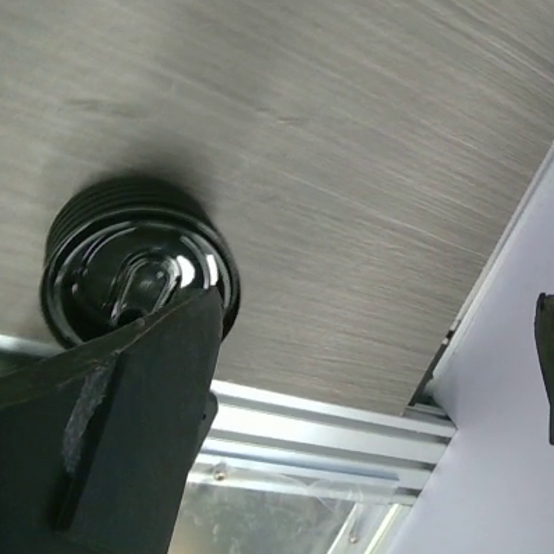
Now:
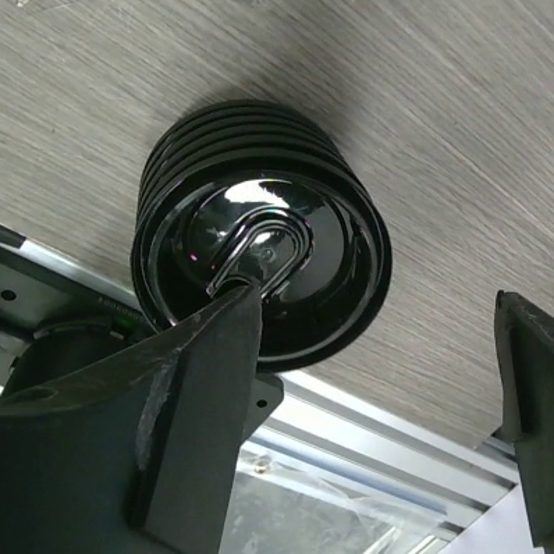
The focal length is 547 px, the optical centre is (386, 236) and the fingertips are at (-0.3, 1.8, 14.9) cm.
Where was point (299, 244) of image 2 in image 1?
[171, 274]
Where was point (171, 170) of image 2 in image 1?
[60, 237]
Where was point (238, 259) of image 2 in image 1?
[126, 295]
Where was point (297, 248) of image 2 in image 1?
[169, 278]
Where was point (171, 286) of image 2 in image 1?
[83, 327]
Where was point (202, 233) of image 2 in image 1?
[95, 281]
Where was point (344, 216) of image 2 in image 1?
[201, 246]
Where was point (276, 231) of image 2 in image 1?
[151, 268]
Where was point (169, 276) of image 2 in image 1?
[78, 320]
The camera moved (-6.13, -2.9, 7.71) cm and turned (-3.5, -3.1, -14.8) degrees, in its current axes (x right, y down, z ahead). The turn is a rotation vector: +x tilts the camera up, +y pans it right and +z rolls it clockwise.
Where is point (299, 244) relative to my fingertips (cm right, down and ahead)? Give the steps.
In image 1: (171, 274)
Lens distortion: small
With the camera's turn undone = (171, 274) rotated by (3.5, 3.1, 14.8) degrees = (206, 189)
Shift in x = 206 - 299 = -93 px
Pixels from centre = 206 - 386 = -180 px
Depth = (focal length · move right - pixels from centre · move ahead) / shift = (547 · (-6.13) - (-180) · 7.71) / (-93) = (-3353.11 - (-1387.8)) / (-93) = -1965.31 / (-93) = 21.1 cm
Right of the camera = (x - centre x) · depth / focal length = (299 - 386) · 21.1 / 547 = -3.4 cm
Down from the camera = (y - centre y) · depth / focal length = (244 - 236) · 21.1 / 547 = 0.3 cm
Offset = (right, down, depth) - fingertips = (-3.4, 0.3, 21.1) - (-0.3, 1.8, 14.9) = (-3.1, -1.5, 6.2) cm
Would closing now pinch that exact spot? no
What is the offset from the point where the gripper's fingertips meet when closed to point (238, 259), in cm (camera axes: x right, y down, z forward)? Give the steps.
In image 1: (126, 295)
Lens distortion: small
With the camera's turn undone = (126, 295) rotated by (3.5, 3.1, 14.8) degrees = (159, 198)
Shift in x = 159 - 238 = -79 px
Pixels from centre = 159 - 386 = -227 px
Depth = (focal length · move right - pixels from centre · move ahead) / shift = (547 · (-6.13) - (-227) · 7.71) / (-79) = (-3353.11 - (-1750.17)) / (-79) = -1602.94 / (-79) = 20.3 cm
Right of the camera = (x - centre x) · depth / focal length = (238 - 386) · 20.3 / 547 = -5.5 cm
Down from the camera = (y - centre y) · depth / focal length = (259 - 236) · 20.3 / 547 = 0.9 cm
Offset = (right, down, depth) - fingertips = (-5.5, 0.9, 20.3) - (-0.3, 1.8, 14.9) = (-5.2, -0.9, 5.4) cm
Would closing now pinch that exact spot? no
